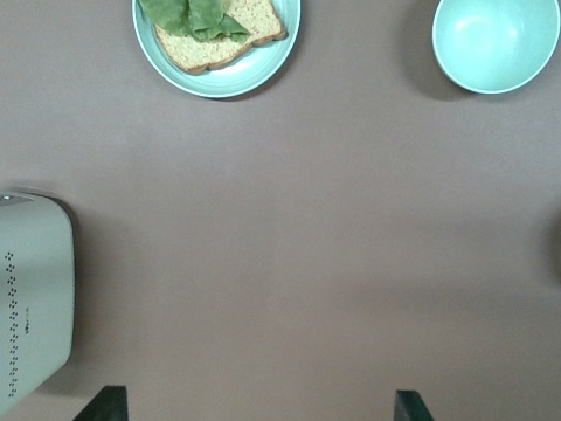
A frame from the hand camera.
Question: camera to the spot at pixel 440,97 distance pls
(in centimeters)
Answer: About 56.1 cm from the camera.

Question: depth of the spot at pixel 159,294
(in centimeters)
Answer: It's 61.9 cm away.

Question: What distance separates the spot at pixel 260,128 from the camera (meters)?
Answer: It's 0.581 m away.

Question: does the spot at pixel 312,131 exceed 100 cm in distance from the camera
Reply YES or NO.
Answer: NO

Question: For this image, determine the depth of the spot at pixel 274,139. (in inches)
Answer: Its depth is about 22.9 in.

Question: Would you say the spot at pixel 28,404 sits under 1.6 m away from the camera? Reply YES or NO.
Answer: YES

